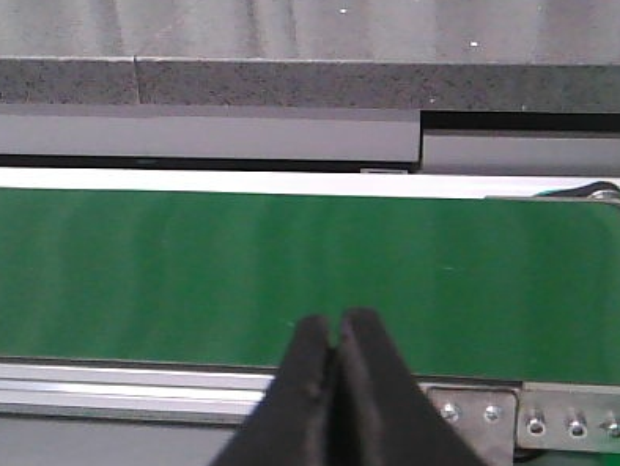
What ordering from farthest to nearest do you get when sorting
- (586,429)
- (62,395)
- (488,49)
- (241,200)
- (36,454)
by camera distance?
1. (488,49)
2. (241,200)
3. (36,454)
4. (62,395)
5. (586,429)

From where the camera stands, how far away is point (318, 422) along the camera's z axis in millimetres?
85

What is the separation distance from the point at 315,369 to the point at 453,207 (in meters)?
0.34

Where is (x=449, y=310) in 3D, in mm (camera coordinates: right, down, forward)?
(61, 34, 340)

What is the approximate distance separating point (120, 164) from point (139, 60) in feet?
0.34

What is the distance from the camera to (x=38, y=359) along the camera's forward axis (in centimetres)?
32.1

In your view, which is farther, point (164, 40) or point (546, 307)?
point (164, 40)

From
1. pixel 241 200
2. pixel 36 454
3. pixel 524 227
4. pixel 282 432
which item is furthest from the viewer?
pixel 241 200

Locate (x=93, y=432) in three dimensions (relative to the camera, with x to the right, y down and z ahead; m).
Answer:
(-0.103, 0.094, 0.385)

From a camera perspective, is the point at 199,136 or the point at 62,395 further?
the point at 199,136

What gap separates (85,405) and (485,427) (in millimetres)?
158

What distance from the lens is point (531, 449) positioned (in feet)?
1.01

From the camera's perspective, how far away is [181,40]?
643mm

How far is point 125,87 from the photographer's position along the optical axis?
0.61 m

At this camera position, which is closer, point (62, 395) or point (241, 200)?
point (62, 395)

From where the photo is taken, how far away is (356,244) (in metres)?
0.39

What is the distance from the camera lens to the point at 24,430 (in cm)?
38.7

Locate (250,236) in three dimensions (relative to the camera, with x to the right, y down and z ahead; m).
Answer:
(-0.030, 0.002, 0.401)

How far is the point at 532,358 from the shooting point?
31.0cm

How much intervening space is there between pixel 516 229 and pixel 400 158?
0.788 ft

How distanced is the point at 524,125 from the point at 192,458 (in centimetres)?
38.3

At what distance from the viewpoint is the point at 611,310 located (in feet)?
1.11
